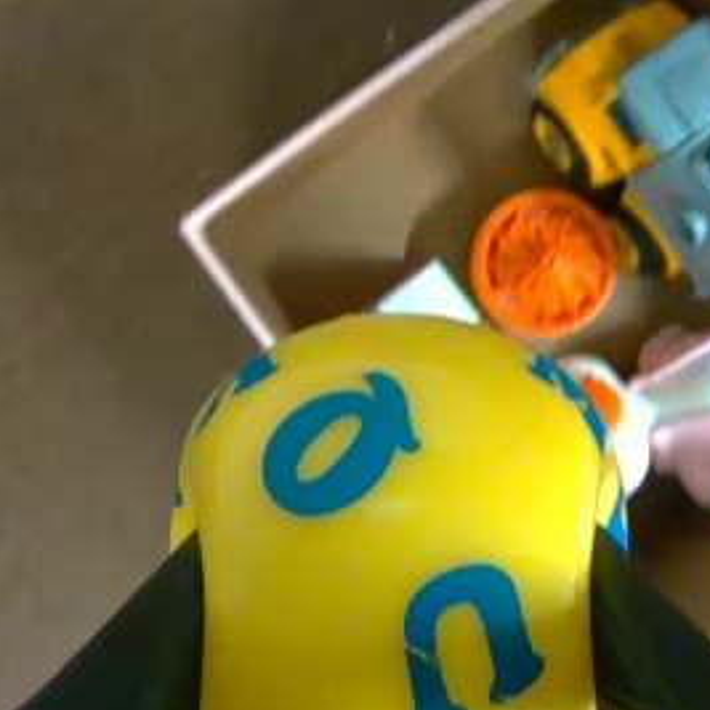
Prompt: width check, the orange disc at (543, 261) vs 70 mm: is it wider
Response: nope

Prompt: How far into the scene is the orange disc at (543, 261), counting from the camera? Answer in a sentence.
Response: From the viewpoint of this photo, the orange disc at (543, 261) is 0.303 m away.

